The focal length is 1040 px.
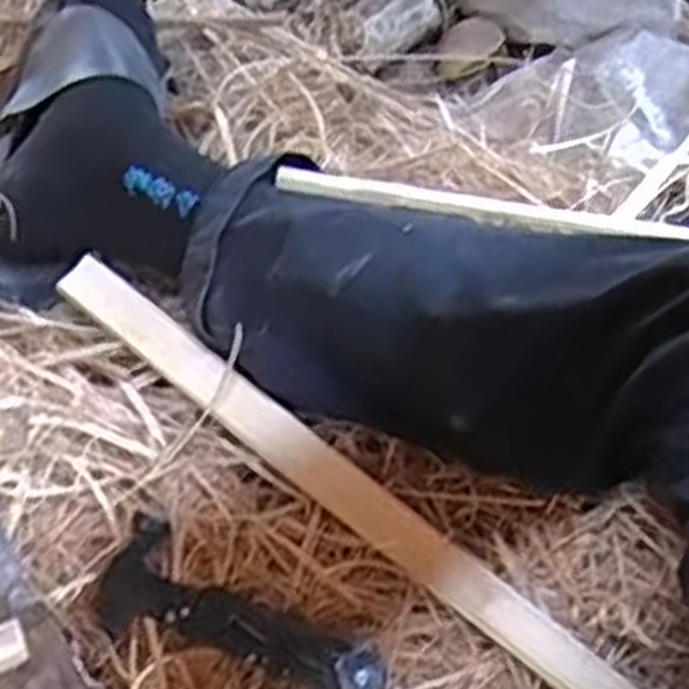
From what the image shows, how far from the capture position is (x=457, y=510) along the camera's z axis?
2.006 feet

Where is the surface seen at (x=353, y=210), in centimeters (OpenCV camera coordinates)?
(0.6, -8.2, 63.6)

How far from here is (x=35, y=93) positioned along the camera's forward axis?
2.454ft

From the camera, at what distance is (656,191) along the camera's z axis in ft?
2.417

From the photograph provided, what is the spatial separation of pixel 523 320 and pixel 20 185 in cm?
35.3

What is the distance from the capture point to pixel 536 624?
22.77 inches

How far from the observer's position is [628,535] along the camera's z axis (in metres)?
0.596

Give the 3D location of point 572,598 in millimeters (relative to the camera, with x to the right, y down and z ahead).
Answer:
(128, 142, 591)

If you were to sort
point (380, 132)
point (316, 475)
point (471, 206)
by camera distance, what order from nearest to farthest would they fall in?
point (316, 475) → point (471, 206) → point (380, 132)

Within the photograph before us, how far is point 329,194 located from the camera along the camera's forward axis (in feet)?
2.158

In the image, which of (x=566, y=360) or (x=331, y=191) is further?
(x=331, y=191)

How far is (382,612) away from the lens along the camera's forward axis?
1.960ft

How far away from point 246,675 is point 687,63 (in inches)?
22.92

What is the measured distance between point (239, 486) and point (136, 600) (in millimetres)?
85

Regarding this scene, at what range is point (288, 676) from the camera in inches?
23.23

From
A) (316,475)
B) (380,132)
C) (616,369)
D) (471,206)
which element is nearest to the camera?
(616,369)

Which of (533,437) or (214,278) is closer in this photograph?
(533,437)

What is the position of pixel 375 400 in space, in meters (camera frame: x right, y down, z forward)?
(0.018, 0.031, 0.600)

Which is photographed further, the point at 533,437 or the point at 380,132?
the point at 380,132

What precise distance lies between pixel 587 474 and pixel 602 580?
0.075 m

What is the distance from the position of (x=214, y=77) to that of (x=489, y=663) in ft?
1.696

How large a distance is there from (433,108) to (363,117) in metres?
0.057

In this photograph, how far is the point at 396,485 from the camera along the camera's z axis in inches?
24.67
